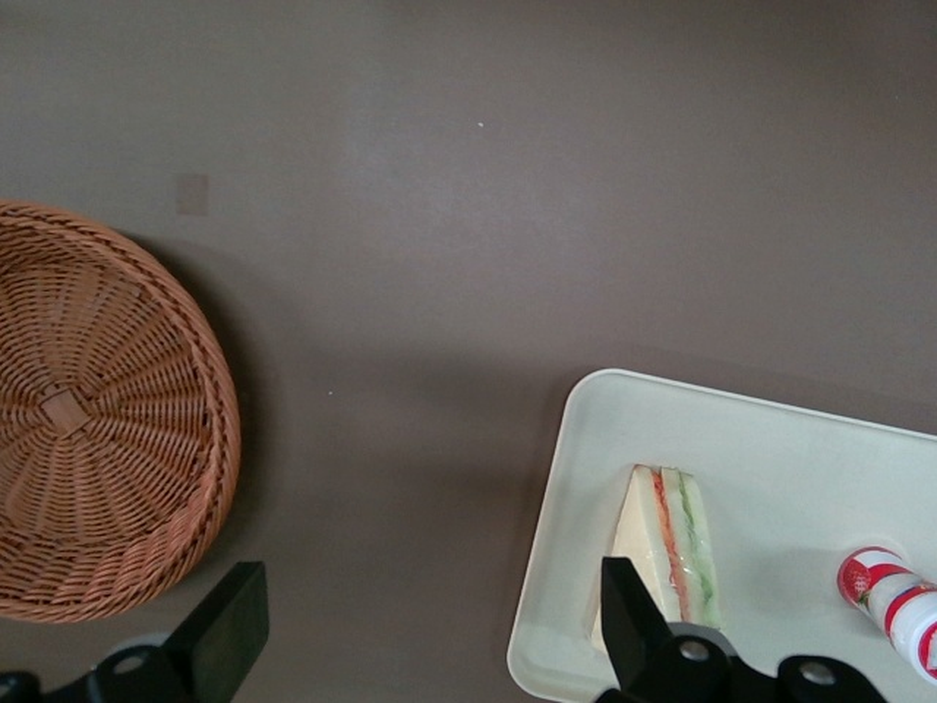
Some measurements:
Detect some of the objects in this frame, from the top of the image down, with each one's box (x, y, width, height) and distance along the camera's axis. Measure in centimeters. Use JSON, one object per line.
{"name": "brown wicker basket", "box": [0, 201, 240, 421], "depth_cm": 42.5}
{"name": "white tray", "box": [508, 369, 429, 334], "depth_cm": 41.7}
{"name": "sandwich", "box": [611, 464, 111, 164], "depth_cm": 38.5}
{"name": "white and red bottle", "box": [837, 546, 100, 138], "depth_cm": 38.6}

